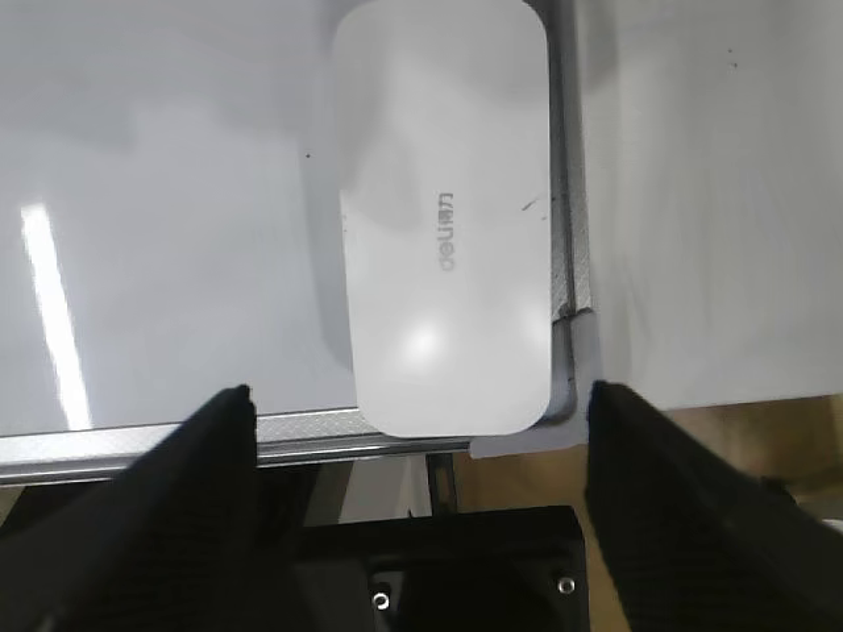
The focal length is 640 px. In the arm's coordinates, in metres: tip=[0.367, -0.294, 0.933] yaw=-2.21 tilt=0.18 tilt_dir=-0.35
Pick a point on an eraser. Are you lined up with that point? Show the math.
Eraser: at (443, 217)
Where the gripper would land: (427, 306)
Error right in the picture ≈ 0.006 m
Error up in the picture ≈ 0.028 m
Picture right, in the arm's axes = (cos(yaw), sin(yaw)) = (cos(-2.21), sin(-2.21)) = (-0.597, -0.803)
Picture up, in the arm's axes = (-sin(yaw), cos(yaw)) = (0.803, -0.597)
Move = error right × picture right + error up × picture up = 0.006 × (-0.597, -0.803) + 0.028 × (0.803, -0.597) = (0.019, -0.022) m
Target = tip + move = (0.367, -0.294) + (0.019, -0.022) = (0.386, -0.316) m
Distance to move = √(0.019² + (-0.022)²) = 0.029 m
Lined up (within 0.02 m)? 0.029 ≥ 0.02, so no
